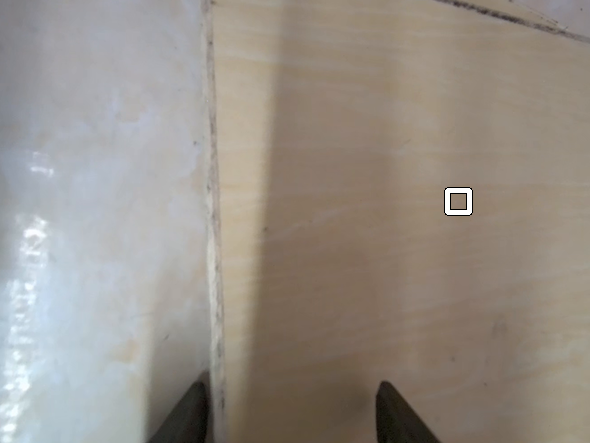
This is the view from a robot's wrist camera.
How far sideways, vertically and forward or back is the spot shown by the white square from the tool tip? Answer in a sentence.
Your fingertips get to the spot shown by the white square if you move the hand 0.074 m to the right, 0.040 m up and 0.062 m forward.

